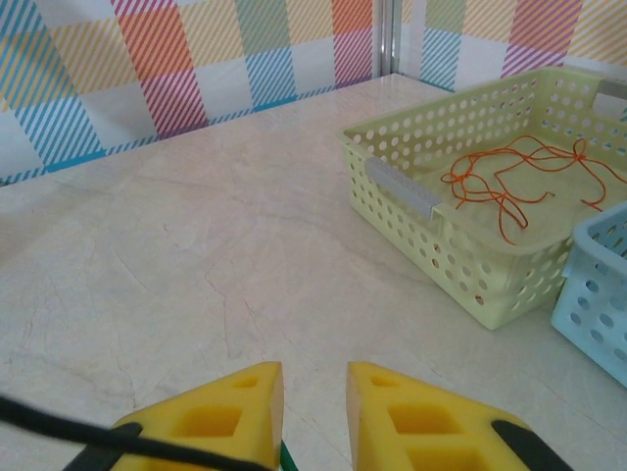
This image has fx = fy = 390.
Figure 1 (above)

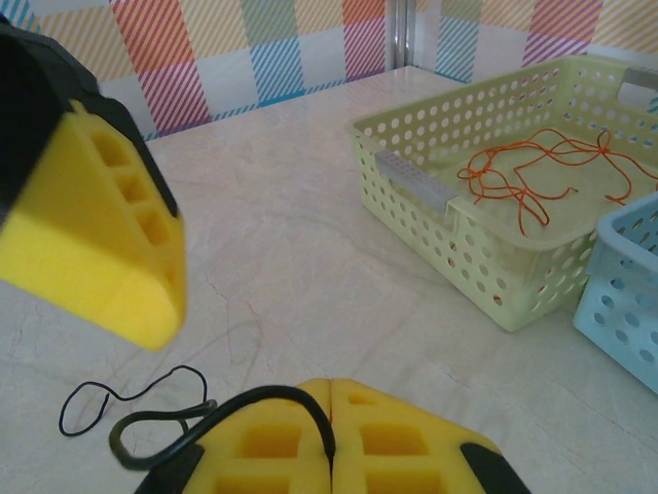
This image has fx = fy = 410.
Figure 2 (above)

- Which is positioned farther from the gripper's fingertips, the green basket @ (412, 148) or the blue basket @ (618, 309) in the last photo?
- the green basket
